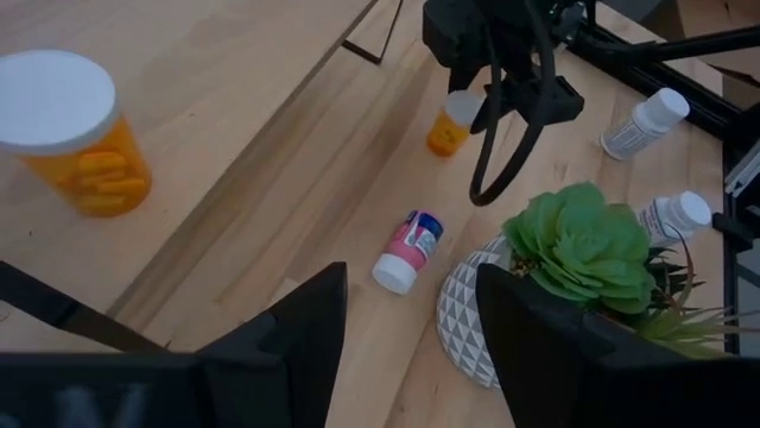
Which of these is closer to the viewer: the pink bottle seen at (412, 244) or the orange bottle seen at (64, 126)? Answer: orange bottle
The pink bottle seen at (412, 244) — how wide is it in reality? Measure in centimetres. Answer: 3.7
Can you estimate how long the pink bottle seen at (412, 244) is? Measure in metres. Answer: 0.080
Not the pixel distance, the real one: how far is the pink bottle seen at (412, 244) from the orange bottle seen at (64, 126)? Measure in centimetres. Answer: 26.1
